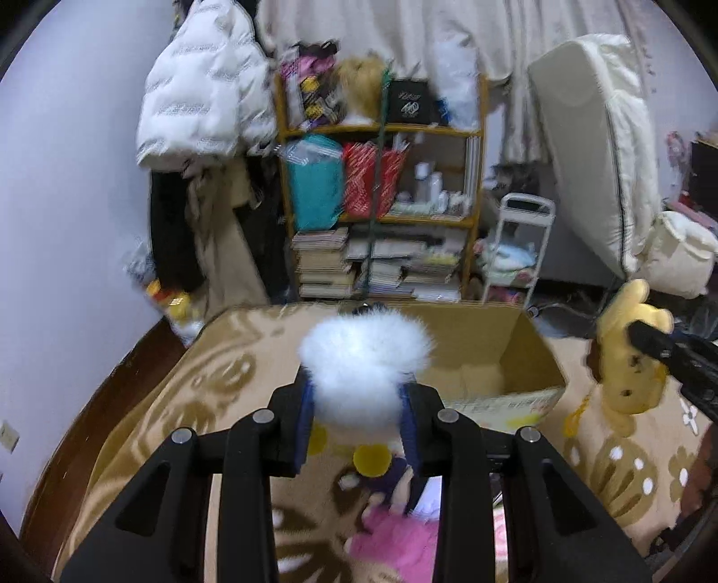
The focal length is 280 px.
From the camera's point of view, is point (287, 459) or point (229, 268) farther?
point (229, 268)

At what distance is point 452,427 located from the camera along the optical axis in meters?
0.07

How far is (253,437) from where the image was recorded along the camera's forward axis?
6.4cm

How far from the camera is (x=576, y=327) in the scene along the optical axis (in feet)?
3.18

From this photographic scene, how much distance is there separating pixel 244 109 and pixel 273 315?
629 mm

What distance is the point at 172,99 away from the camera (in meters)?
0.45

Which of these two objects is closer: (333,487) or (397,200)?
(333,487)

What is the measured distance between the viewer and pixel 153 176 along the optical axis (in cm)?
67.3

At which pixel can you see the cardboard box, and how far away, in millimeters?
[525,354], 299 millimeters

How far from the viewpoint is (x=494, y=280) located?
2.789ft

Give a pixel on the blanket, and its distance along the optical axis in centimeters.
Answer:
[189, 386], 37.0 centimeters

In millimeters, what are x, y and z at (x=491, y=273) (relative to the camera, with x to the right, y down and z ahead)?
(453, -63, 843)

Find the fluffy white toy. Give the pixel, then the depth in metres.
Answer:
(364, 359), 0.098 metres

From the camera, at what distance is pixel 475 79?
65.6 cm

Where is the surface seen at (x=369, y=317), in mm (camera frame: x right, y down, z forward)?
(6, 10, 109)

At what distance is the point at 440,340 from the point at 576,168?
2.652ft

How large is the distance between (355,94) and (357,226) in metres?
0.50

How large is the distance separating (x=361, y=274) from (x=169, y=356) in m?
0.95

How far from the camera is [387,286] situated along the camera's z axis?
1.10 meters

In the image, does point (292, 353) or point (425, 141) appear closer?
point (292, 353)
